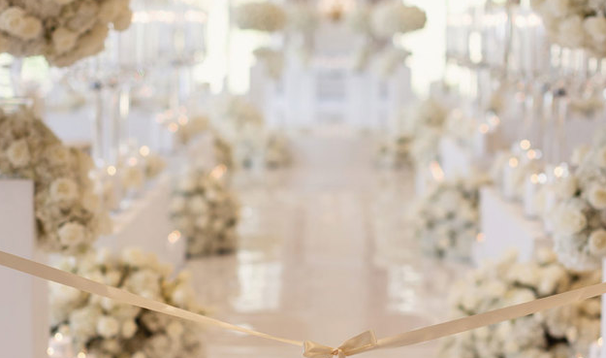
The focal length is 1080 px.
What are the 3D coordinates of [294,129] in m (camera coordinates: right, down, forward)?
(-0.12, -0.67, 14.75)

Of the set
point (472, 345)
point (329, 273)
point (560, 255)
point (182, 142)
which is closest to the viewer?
point (560, 255)

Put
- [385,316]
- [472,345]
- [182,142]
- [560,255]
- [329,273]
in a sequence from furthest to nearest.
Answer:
1. [182,142]
2. [329,273]
3. [385,316]
4. [472,345]
5. [560,255]

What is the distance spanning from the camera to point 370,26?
612 inches

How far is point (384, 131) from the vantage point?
1450 centimetres

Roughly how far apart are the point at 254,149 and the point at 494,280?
813cm

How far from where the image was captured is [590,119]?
31.0ft

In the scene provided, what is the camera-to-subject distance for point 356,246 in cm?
816

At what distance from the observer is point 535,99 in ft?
22.6

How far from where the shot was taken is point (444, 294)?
21.5ft

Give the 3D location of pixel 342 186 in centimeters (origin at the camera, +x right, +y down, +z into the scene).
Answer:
(43, 8, 1174)

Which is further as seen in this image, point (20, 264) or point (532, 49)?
point (532, 49)

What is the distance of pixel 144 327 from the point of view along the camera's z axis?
485 cm

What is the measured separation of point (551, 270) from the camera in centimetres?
475

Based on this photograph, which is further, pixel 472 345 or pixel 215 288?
pixel 215 288

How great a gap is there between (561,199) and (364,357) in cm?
168

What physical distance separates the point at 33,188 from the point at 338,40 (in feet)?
53.4

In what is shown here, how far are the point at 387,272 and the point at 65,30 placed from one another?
12.8 ft

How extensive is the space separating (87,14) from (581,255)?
1871 mm

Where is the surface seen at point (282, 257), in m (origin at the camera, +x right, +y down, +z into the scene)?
(-0.15, 0.56, 7.73)

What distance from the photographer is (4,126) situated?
12.0ft

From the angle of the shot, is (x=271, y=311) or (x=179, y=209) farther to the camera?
(x=179, y=209)

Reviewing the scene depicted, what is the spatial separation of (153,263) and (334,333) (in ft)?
3.62
